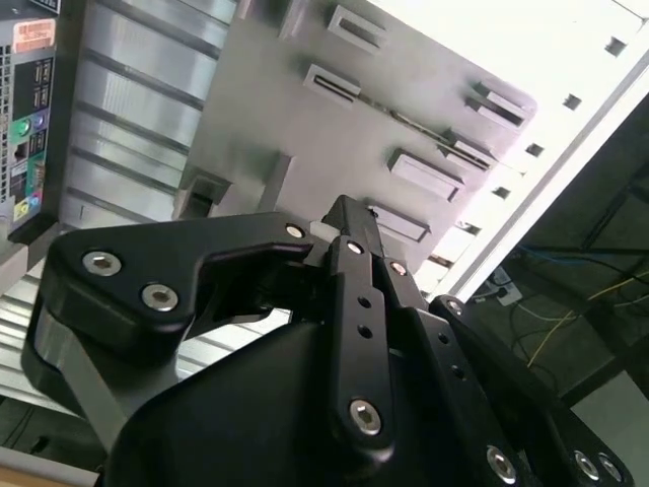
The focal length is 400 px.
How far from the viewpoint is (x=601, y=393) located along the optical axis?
159.4cm

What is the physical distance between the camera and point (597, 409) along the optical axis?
1.596 metres

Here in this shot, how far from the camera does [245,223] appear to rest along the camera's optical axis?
109 millimetres

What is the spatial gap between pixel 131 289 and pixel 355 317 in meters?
0.046

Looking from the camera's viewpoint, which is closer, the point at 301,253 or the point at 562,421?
the point at 562,421

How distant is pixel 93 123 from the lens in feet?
1.013

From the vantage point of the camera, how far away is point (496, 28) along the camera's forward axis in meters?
0.264

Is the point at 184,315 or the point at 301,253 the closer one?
the point at 184,315

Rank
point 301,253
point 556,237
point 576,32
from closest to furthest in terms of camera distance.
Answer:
point 301,253 → point 576,32 → point 556,237

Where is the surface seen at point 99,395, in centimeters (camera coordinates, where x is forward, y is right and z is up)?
(6.8, -3.8, -2.6)

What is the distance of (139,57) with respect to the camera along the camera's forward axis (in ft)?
0.925

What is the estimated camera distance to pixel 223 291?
0.339 feet

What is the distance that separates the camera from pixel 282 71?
0.278 metres

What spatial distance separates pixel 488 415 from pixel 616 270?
4.939 feet

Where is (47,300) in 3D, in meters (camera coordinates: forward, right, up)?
(0.073, -0.050, -0.011)

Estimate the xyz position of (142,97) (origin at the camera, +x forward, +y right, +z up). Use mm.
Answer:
(297, -134, 106)

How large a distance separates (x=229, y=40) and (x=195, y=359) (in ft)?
1.089

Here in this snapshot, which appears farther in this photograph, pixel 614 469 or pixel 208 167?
pixel 208 167

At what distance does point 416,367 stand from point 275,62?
24.5cm

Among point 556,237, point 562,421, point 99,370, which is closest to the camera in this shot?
point 99,370

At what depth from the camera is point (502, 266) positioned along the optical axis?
4.303ft

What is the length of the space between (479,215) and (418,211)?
0.179ft
